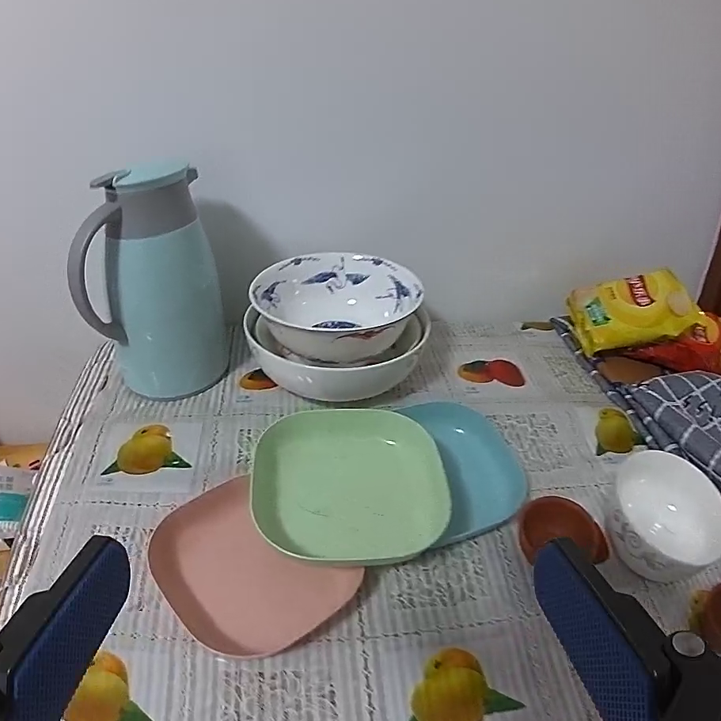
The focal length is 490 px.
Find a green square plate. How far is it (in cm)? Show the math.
Pixel: (347, 486)
Endpoints: (251, 487), (448, 487)
Size in pixels = 448 - 251 = 197 px
Real size ≈ 14.5 cm
Distance = focal length * real size / size in pixels = 490 * 14.5 / 197 = 36.1 cm
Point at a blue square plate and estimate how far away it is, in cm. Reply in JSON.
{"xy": [483, 472], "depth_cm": 41.8}
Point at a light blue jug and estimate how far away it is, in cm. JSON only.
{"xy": [167, 328], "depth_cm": 46.2}
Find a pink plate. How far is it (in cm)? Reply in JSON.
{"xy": [246, 600], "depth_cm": 33.0}
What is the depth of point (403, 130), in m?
0.49
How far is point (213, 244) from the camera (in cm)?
55.4
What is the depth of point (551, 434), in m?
0.47
